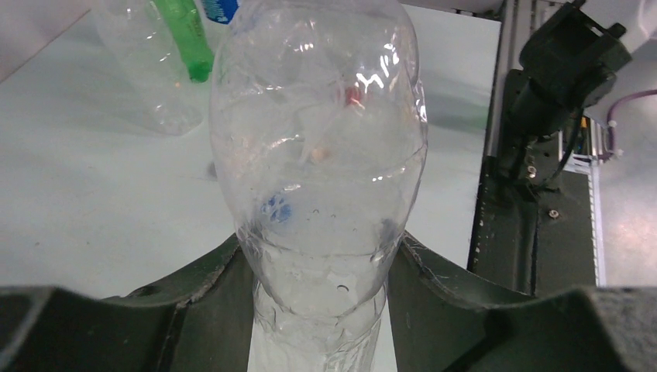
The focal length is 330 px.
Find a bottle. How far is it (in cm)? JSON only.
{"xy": [131, 25], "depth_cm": 31.4}
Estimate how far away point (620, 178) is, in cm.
40.1
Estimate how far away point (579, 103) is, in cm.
33.5
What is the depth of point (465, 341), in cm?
6.3
